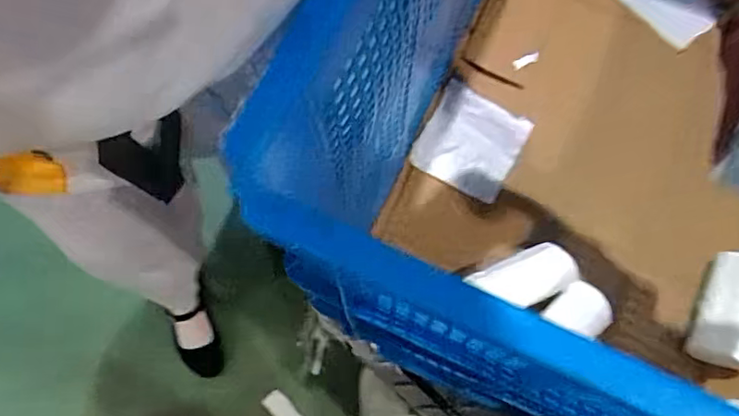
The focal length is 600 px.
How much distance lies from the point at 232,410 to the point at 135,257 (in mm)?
511

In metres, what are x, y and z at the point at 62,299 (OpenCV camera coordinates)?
(-0.663, 0.197, 1.278)

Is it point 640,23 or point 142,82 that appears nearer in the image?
point 142,82

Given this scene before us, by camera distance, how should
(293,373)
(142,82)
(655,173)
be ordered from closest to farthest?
(142,82) < (655,173) < (293,373)

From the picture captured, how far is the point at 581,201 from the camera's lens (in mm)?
892

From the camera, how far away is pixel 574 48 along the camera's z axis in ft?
3.065

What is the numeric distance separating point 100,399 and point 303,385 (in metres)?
0.416

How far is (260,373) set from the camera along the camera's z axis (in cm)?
119.8

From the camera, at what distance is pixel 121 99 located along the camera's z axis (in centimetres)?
29.0

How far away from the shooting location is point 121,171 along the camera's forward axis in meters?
0.487

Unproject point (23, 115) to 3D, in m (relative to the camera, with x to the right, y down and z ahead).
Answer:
(-0.150, -0.040, 0.261)

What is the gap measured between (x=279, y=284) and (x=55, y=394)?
500 millimetres

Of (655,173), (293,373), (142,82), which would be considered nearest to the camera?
(142,82)

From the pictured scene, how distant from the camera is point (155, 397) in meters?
1.194

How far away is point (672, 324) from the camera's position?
0.737 meters

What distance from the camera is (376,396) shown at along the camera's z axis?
116.1 cm

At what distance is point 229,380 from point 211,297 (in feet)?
0.574

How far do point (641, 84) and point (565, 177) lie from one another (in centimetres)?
16.3

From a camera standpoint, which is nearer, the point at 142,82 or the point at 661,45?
the point at 142,82

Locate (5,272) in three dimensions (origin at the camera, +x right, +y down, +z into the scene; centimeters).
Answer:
(-78.2, 13.9, 127.3)

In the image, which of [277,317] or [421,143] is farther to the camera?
[277,317]

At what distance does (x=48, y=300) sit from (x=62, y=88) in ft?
3.882

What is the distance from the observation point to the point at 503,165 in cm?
78.1
